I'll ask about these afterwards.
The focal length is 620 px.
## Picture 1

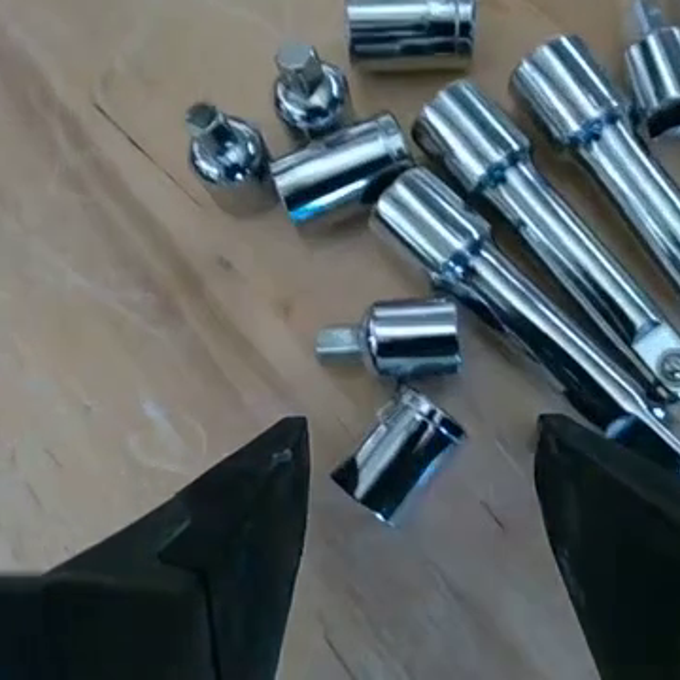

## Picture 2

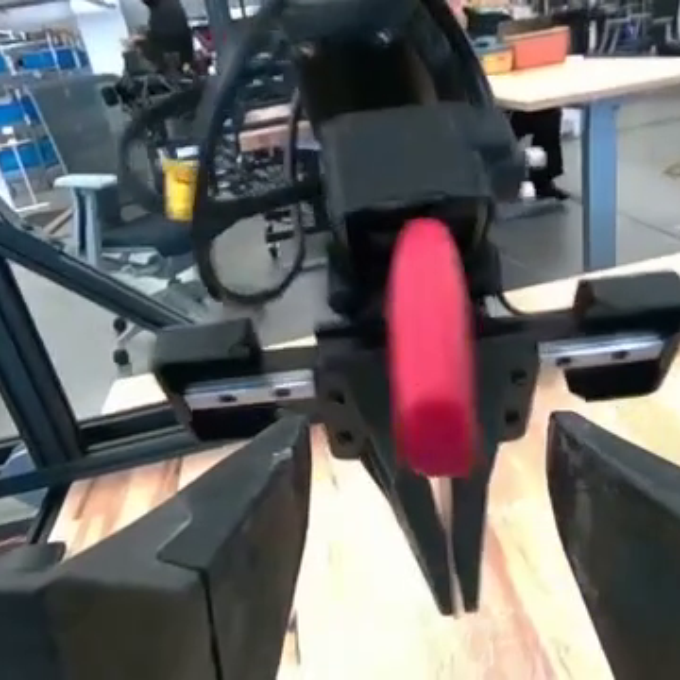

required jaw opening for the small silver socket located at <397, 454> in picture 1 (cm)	1.3
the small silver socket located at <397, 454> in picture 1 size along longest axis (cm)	2.1
